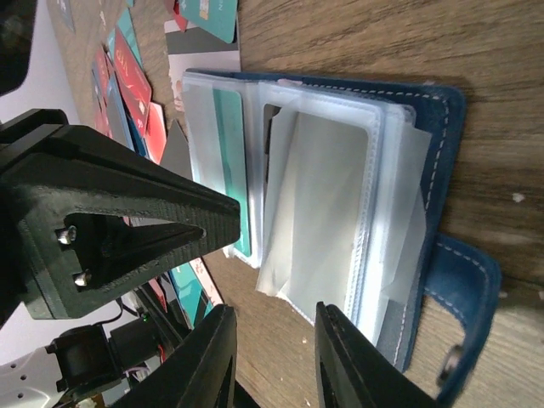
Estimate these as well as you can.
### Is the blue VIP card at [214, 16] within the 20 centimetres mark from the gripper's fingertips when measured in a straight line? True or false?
true

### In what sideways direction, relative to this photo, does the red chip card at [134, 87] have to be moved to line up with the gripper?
right

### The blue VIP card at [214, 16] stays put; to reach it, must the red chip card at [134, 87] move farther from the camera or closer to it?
closer

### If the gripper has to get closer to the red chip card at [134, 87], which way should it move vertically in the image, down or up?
up

